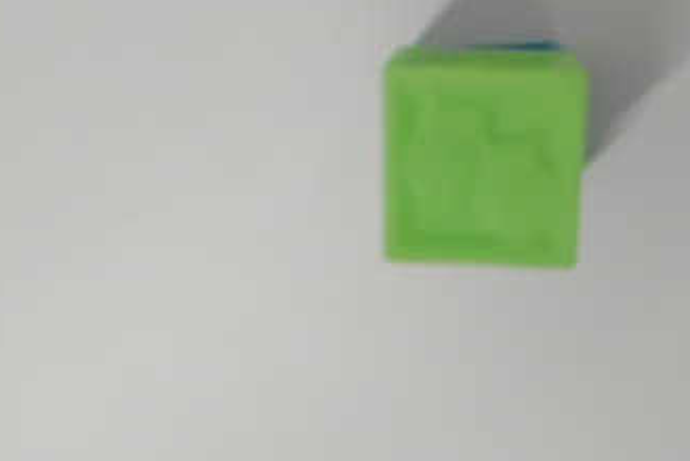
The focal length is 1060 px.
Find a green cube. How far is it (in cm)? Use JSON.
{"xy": [484, 125], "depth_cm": 28.3}
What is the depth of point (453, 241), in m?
0.29
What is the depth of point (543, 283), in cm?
40.3
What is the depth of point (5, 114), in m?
0.39
